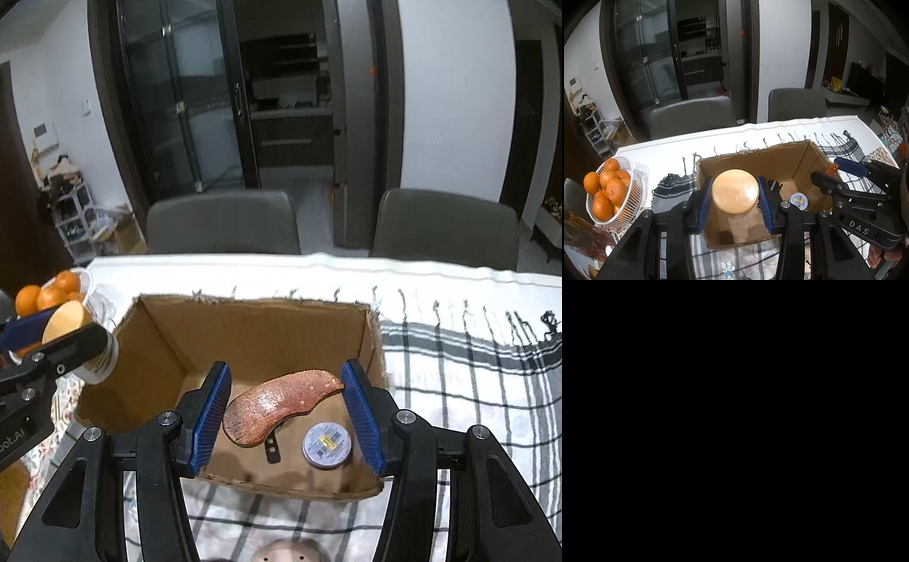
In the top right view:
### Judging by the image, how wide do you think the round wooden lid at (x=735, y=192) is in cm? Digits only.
3.6

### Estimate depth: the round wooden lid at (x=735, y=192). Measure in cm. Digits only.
9.5

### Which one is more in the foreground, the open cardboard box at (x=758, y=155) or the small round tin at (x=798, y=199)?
open cardboard box

